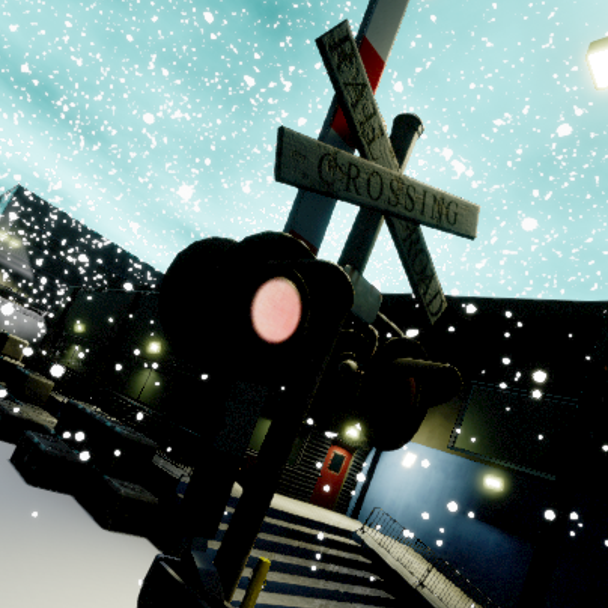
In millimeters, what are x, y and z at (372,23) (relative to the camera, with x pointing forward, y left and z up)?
(3101, -403, 1647)

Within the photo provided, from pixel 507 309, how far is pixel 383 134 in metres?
15.6

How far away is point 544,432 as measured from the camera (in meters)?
15.3

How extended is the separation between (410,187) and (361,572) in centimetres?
1212

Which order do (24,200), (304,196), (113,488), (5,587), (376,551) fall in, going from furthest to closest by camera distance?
(24,200)
(376,551)
(113,488)
(5,587)
(304,196)

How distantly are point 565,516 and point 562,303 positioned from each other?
494 inches

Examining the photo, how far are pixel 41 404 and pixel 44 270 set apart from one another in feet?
104

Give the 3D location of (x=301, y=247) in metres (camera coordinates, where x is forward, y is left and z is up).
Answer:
(2.50, 0.01, 0.27)

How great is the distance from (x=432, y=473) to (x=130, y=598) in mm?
12681

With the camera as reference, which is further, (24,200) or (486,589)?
(24,200)

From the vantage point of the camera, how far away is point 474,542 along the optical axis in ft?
48.5

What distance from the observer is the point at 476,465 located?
1599 cm

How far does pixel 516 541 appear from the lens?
46.2 ft

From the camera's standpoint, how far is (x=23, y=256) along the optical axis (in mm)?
43097

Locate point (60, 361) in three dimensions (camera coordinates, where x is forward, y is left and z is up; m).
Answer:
(23.12, 11.98, -2.92)

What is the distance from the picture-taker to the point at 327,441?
16736 mm

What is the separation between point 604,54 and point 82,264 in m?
46.9

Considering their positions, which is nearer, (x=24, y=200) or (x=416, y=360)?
(x=416, y=360)

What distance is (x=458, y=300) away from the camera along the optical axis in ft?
61.1

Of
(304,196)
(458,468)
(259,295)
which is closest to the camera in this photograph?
(259,295)

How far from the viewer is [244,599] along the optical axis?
6825mm

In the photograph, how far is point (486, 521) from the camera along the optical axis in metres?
14.9

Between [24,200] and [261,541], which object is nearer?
[261,541]
